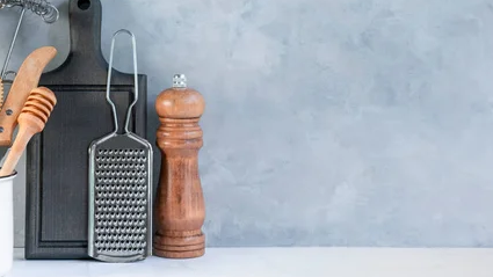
please estimate depth for the wooden pepper grinder Approx. 1.31 m
Need depth of the metal grater from the camera. Approx. 1.30 m
What's the as-the-crow-flies distance from the wooden pepper grinder located at (179,173) to the metal grater located at (121,187)? Approx. 0.07 m
How far away does the surface at (397,94) sit from the point where this was shot? Approx. 1.38 m
What is the direct line distance between the surface at (480,44) and the surface at (397,94)? Approx. 0.12 m
